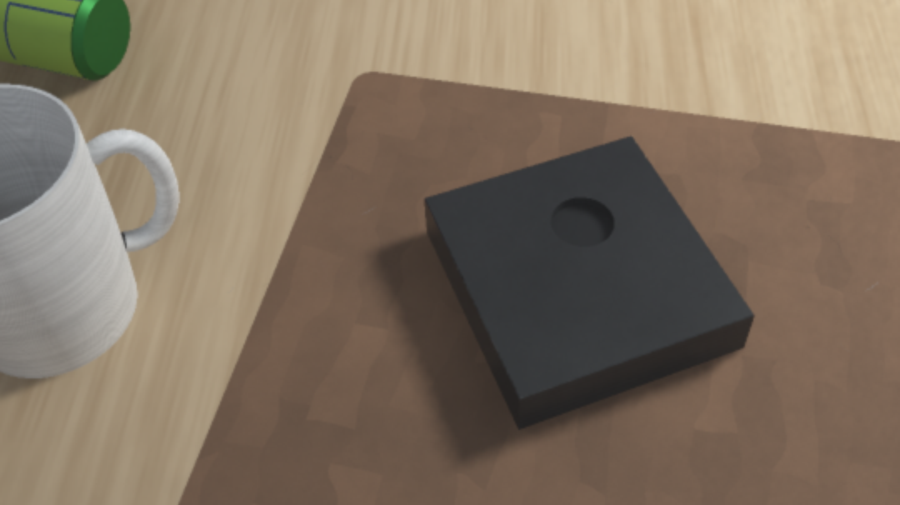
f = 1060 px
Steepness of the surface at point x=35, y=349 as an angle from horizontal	87°
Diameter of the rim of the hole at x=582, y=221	0.03 m
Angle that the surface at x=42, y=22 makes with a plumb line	45°
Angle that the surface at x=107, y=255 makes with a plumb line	2°
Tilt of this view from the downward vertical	38°
